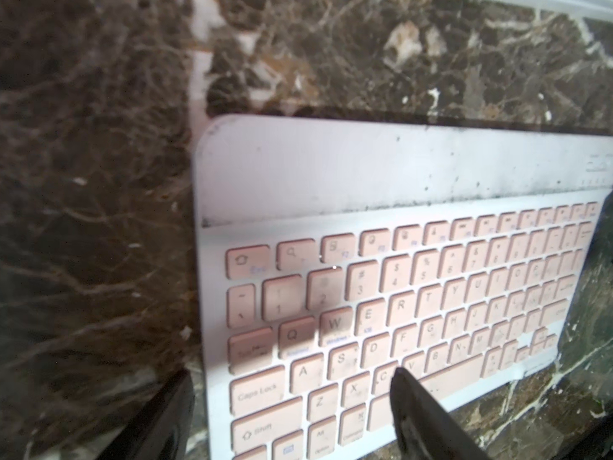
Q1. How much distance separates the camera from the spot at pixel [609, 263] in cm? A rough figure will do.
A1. 24

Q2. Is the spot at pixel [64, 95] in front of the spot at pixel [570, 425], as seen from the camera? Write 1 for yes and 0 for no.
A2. 1

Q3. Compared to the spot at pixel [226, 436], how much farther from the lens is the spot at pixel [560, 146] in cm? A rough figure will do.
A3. 5

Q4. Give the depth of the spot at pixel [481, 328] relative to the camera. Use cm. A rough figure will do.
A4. 17

